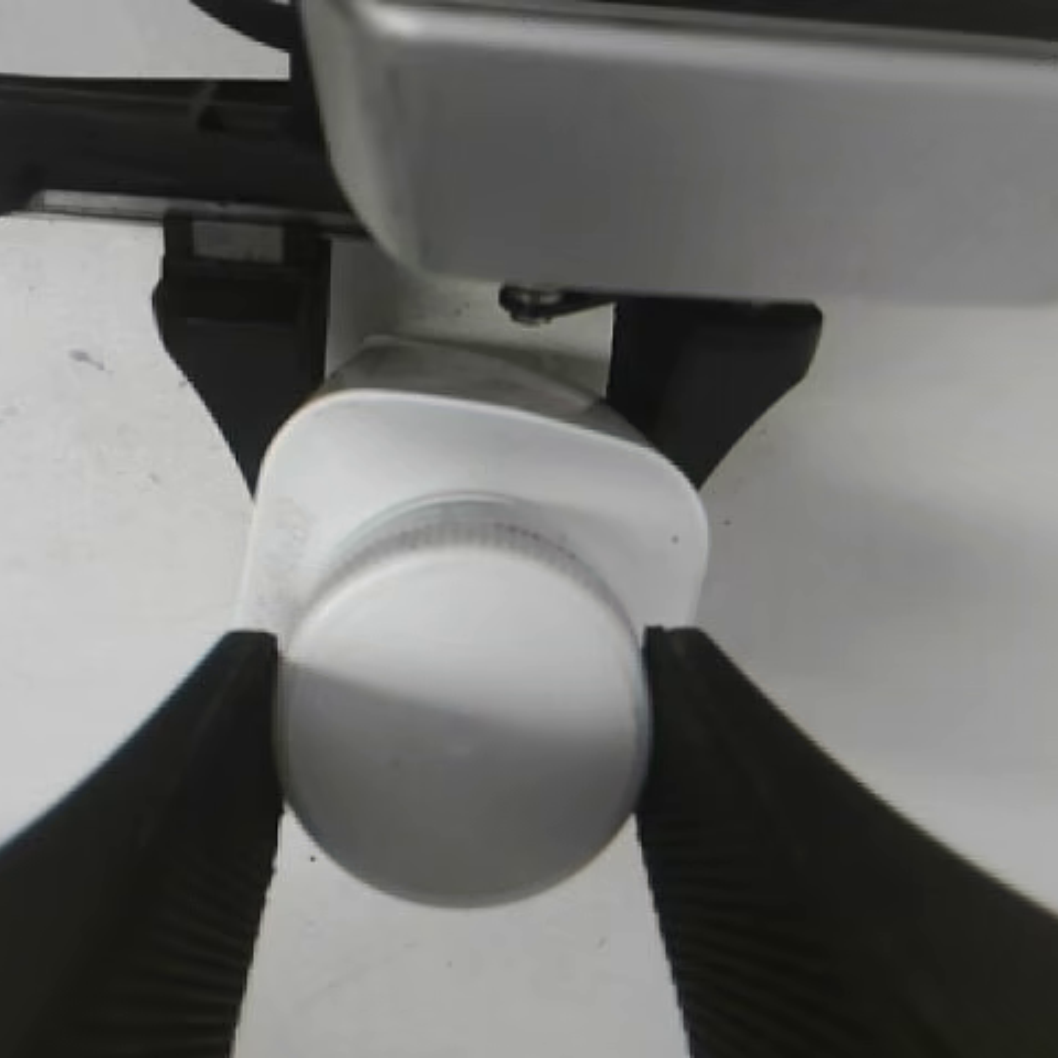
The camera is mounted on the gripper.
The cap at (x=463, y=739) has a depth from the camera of 106mm.
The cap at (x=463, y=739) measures 38mm across.
